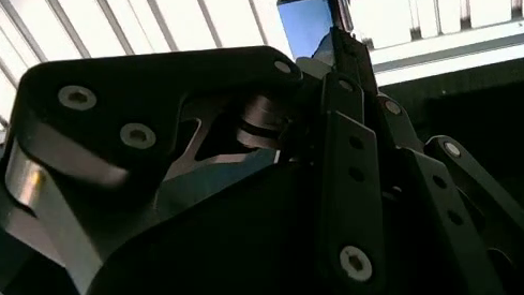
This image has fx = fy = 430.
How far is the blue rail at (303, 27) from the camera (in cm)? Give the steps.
Physical size ≈ 2.0 cm
Endpoints: (285, 31), (332, 21)
Apparent size = √((332 - 285)² + (31 - 21)²) = 48 px
Distance from the camera = focal length × physical size / apparent size = 430 × 2.0 / 48 = 17.9 cm
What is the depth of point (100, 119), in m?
0.076
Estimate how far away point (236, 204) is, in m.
0.076
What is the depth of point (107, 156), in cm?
7.0
